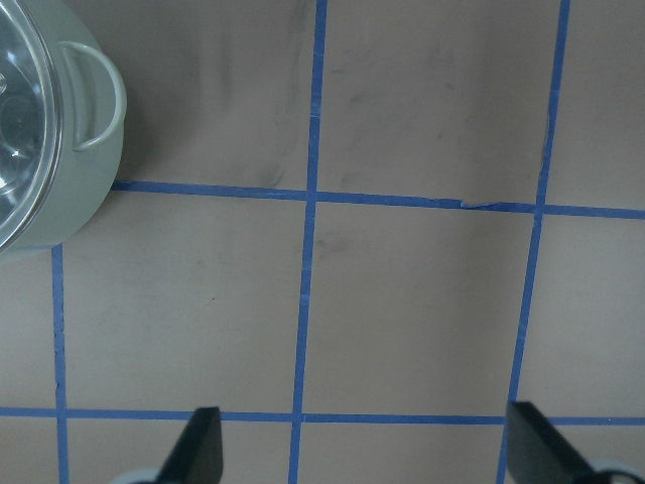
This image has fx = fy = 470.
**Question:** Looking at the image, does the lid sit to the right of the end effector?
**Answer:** Nope

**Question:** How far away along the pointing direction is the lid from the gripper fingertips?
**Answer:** 245 millimetres

